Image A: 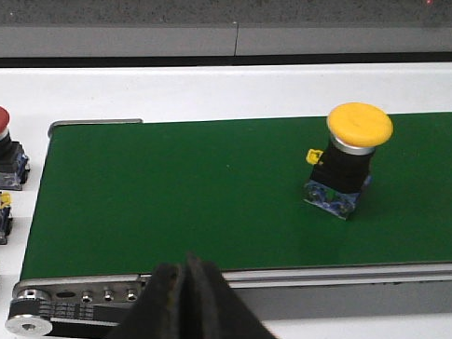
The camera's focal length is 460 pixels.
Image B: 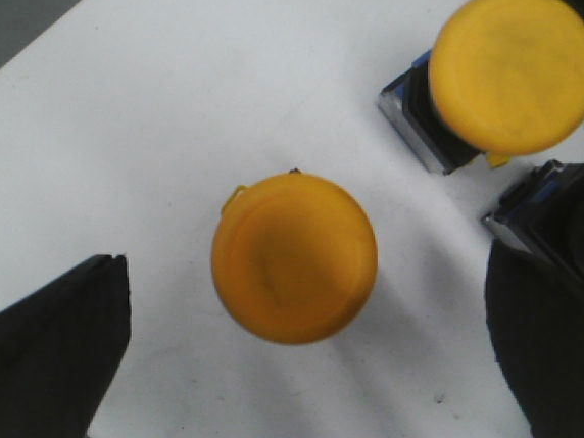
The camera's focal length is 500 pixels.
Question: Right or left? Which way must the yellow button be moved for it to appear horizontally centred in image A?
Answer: Left.

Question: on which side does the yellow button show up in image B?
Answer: Right.

